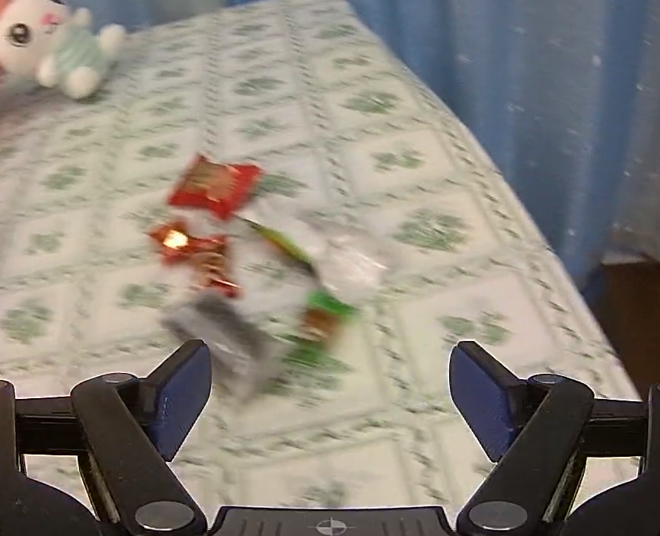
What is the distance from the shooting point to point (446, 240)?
1.243 feet

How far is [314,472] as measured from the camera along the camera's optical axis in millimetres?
280

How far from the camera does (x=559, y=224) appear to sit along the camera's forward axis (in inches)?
42.14

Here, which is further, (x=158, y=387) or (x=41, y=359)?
(x=41, y=359)

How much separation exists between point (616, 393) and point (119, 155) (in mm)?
465

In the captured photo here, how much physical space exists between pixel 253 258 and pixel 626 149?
3.088 feet

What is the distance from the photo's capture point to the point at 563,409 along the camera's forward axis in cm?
8.3

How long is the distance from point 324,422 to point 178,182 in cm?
24.3

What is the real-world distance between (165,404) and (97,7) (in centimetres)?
93.8

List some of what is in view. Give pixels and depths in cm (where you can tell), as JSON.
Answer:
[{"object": "red packet", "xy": [213, 183], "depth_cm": 42.1}, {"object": "green wrapper", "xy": [320, 317], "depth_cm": 33.6}, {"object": "clear wrapper", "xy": [354, 267]}, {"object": "red twist candy", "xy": [192, 252], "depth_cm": 39.9}, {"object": "grey-and-clear packet", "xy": [218, 336]}]

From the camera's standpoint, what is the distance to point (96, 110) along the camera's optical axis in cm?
59.8

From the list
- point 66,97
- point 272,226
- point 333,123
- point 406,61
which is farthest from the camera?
point 406,61

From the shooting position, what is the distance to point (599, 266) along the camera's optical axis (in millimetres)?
1260

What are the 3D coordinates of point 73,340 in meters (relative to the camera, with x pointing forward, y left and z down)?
(0.364, 0.176, 0.053)

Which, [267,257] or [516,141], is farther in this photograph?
[516,141]

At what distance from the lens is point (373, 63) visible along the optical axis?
1.847ft

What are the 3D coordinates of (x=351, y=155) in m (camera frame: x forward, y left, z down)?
(0.461, -0.018, -0.092)

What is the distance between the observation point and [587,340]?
303mm
